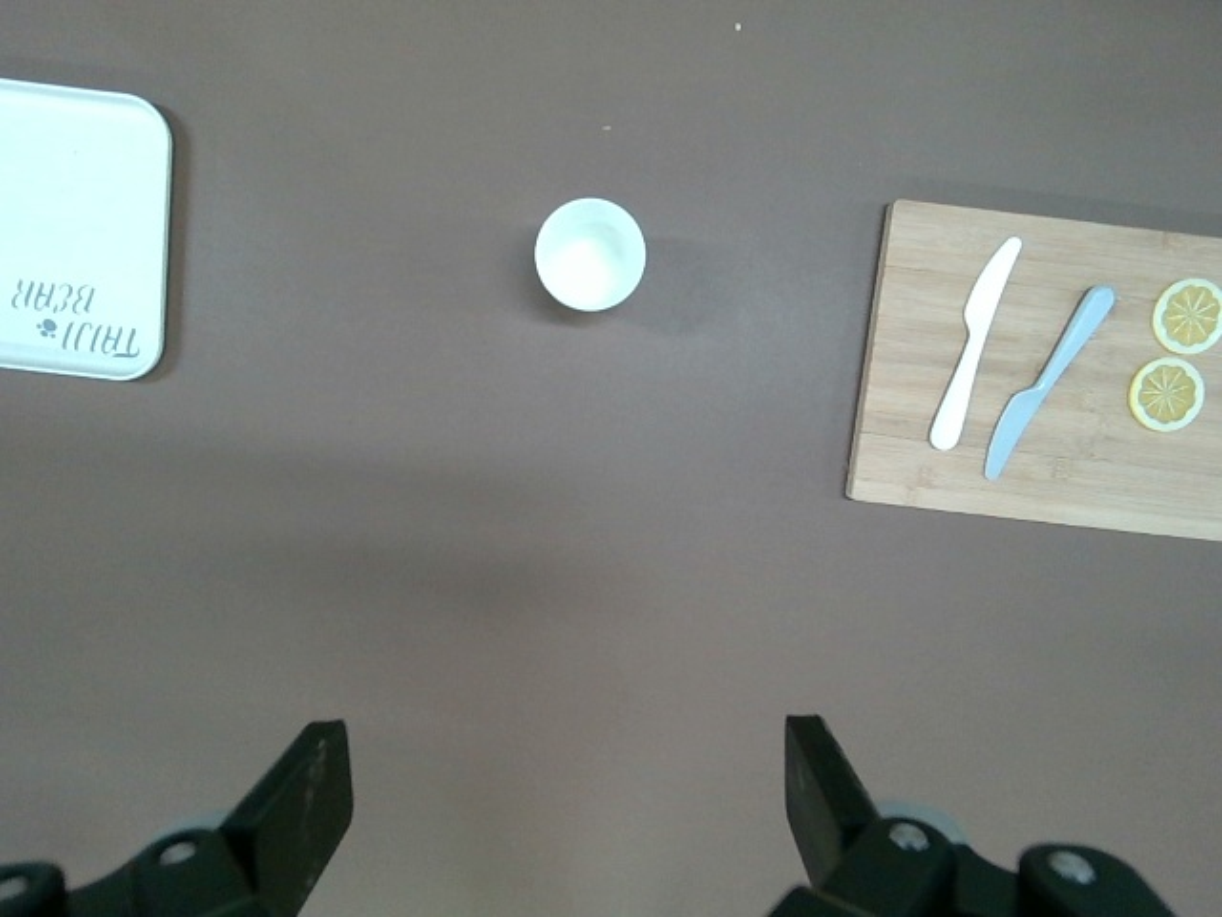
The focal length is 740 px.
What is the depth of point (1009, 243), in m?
0.573
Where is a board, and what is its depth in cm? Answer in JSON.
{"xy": [1089, 467], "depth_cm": 59.4}
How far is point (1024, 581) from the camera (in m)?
0.616
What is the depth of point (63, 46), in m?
0.572
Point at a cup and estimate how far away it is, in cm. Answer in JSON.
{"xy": [592, 243], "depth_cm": 54.2}
